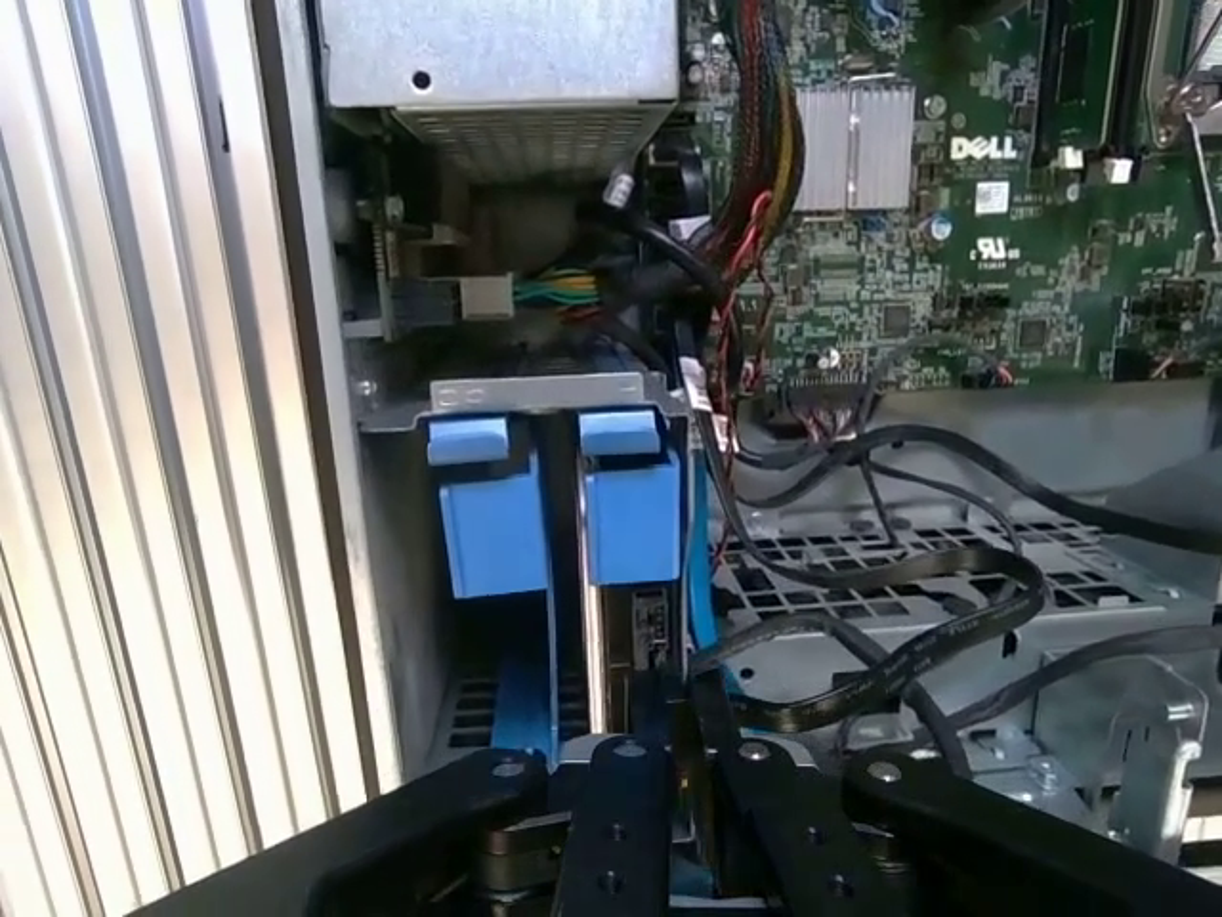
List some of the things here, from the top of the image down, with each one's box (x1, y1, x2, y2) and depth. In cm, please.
corrugated metal panel: [0, 0, 367, 917], 32.5 cm
green motherboard: [684, 0, 1222, 388], 29.3 cm
silver heatsink: [321, 0, 680, 183], 13.3 cm
silver heatsink: [796, 84, 915, 212], 27.2 cm
black cable: [580, 203, 729, 304], 21.3 cm
multicolored wire bundle: [514, 269, 600, 306], 22.1 cm
black cable: [852, 332, 999, 434], 30.0 cm
blue plastic drive caddy: [579, 409, 682, 586], 16.4 cm
blue plastic drive caddy: [428, 416, 548, 598], 16.4 cm
black cable: [733, 439, 827, 472], 30.5 cm
blue flat cable: [687, 462, 718, 650], 23.2 cm
black cable: [888, 625, 1222, 753], 21.2 cm

